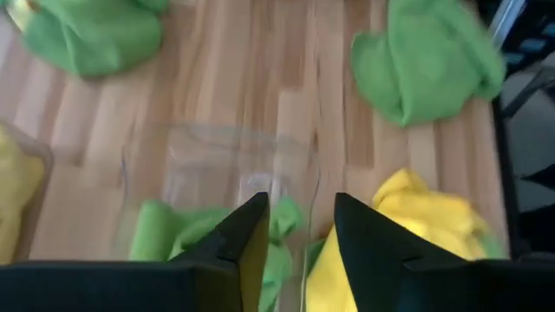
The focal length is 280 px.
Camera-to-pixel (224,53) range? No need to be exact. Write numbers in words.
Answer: three hundred seventy-four millimetres
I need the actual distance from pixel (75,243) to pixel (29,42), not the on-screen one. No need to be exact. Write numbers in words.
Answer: two hundred forty-six millimetres
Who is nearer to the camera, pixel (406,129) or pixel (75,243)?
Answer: pixel (75,243)
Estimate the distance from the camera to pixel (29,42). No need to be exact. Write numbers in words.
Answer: three hundred thirty-one millimetres
